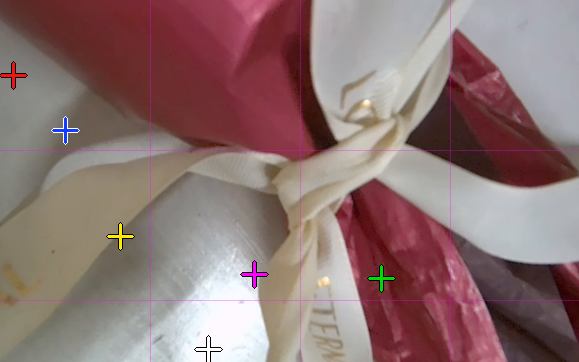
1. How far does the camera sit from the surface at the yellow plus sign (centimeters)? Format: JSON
{"result_cm": 11.7}
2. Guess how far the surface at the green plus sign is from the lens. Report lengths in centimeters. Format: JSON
{"result_cm": 13.6}
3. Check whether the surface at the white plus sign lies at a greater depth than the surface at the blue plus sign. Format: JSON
{"result": true}
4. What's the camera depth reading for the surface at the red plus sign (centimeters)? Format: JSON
{"result_cm": 10.0}
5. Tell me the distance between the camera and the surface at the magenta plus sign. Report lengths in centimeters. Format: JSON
{"result_cm": 13.8}
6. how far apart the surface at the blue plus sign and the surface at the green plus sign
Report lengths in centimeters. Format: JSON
{"result_cm": 10.2}
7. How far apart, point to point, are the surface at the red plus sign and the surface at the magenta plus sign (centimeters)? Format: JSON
{"result_cm": 8.7}
